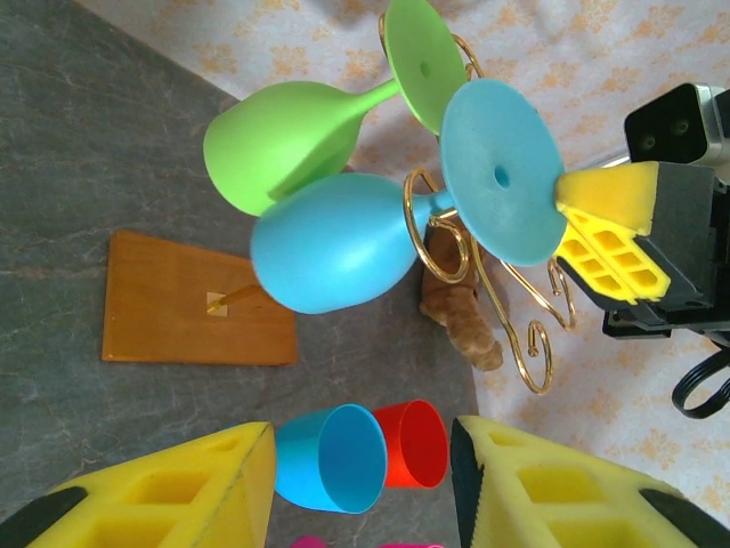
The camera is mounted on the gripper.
Query: How far does the point at (298,451) lie from the point of view of this shot?
(a) 79 cm
(b) 52 cm
(c) 118 cm
(d) 35 cm
Result: d
Query: closest to cam between the point at (507,490) and the point at (432,480)?
(a) the point at (507,490)
(b) the point at (432,480)
Result: a
Query: If you measured straight from the point at (390,228) to the point at (432,480) with a ruler, what would you get?
(a) 44 cm
(b) 31 cm
Result: b
Query: Going by depth from the camera, is the point at (390,228) the nearer one relative to the point at (29,67)?
(a) Yes
(b) No
Result: a
